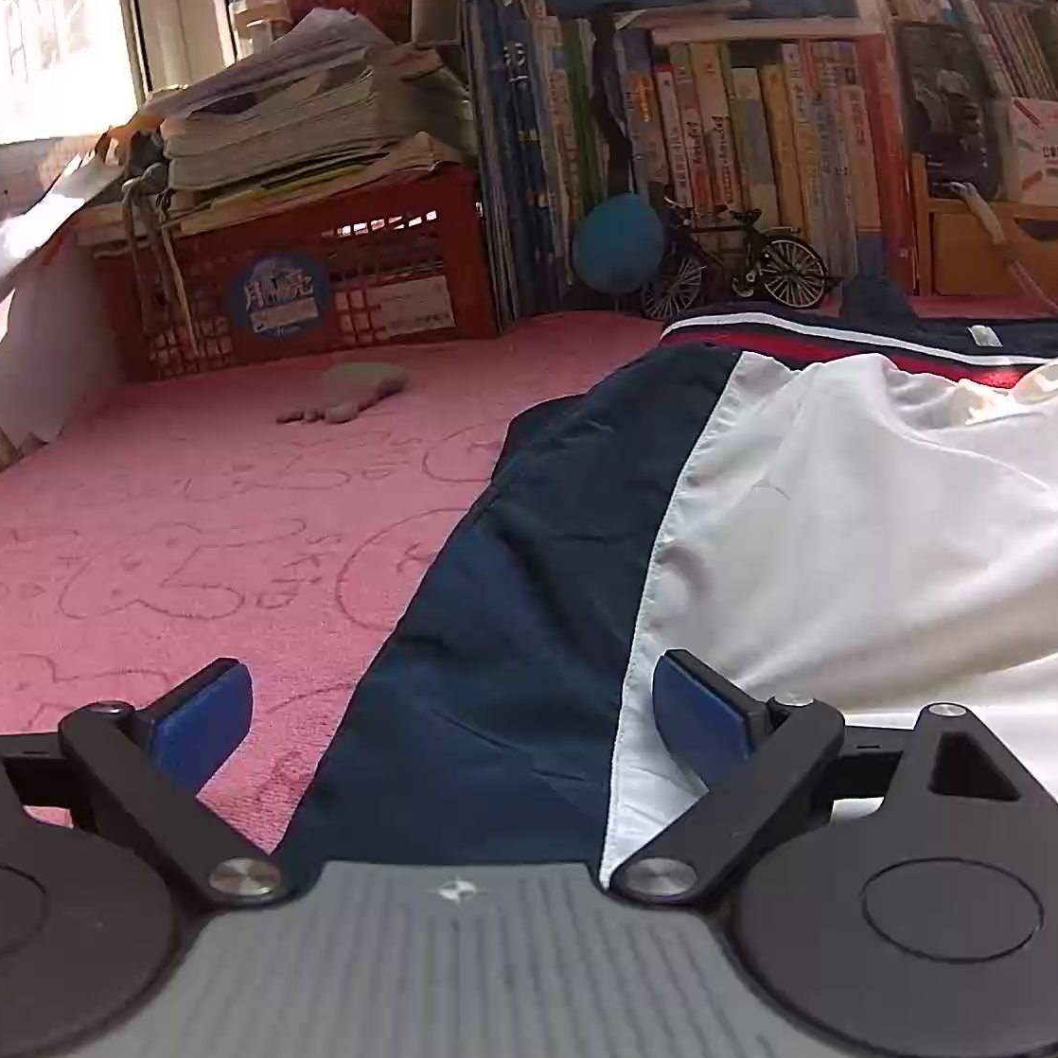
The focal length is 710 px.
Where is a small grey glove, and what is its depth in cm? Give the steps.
Location: (350, 390)
Opposite edges: (295, 422), (389, 364)
Size in the image = √((389 - 295)² + (422 - 364)²) = 110 px
Actual size ≈ 7.2 cm
Depth = focal length × actual size / size in the image = 710 × 7.2 / 110 = 46.5 cm
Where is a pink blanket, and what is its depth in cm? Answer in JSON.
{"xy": [194, 551], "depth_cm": 28.0}
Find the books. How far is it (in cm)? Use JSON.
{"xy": [743, 106], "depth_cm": 48.8}
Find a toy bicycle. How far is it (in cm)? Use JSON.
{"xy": [743, 262], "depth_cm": 51.1}
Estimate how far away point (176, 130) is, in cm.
52.2
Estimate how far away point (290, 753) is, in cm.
16.3
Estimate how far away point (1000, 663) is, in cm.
12.3
